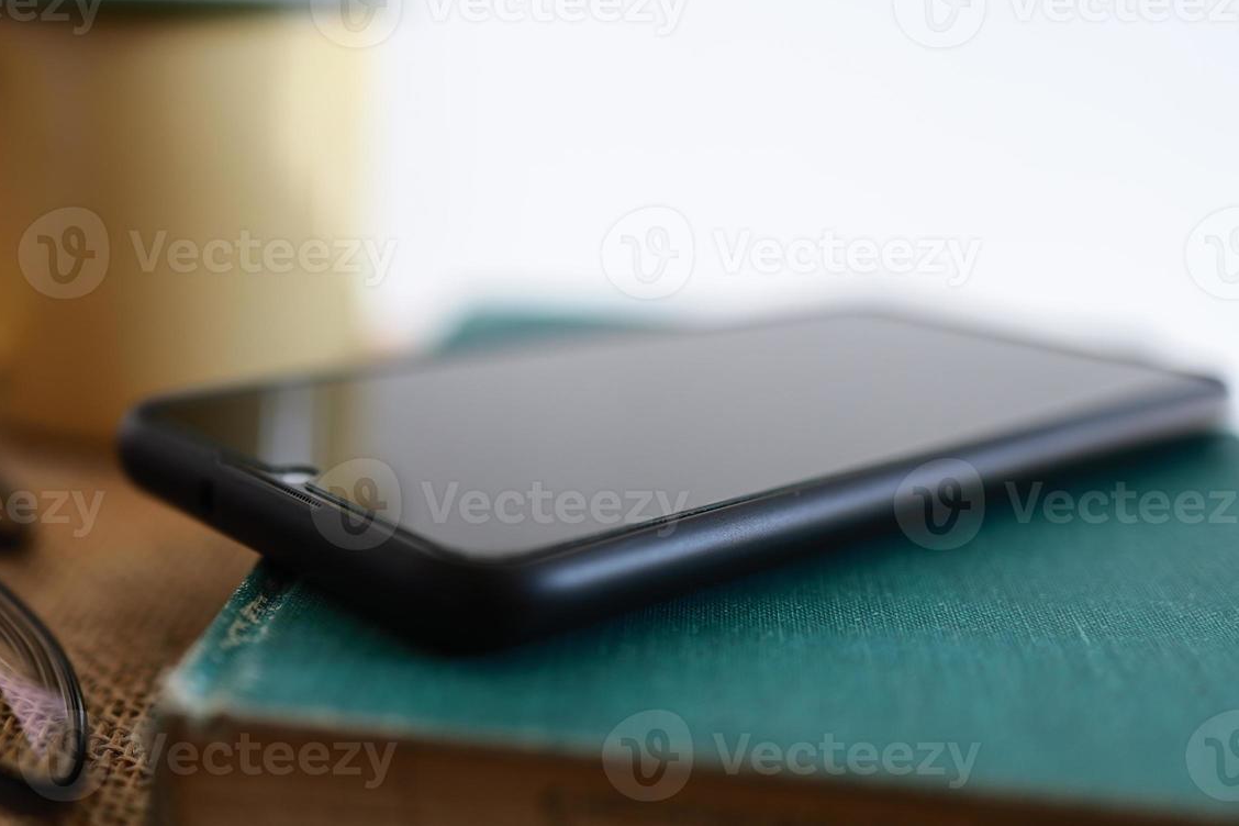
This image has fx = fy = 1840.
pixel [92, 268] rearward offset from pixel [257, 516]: 9.5 cm
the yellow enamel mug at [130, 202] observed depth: 33.2 cm
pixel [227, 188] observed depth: 33.6 cm
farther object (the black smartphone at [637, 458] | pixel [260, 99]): Pixel [260, 99]
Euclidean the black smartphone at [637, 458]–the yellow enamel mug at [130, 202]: 11.8 cm
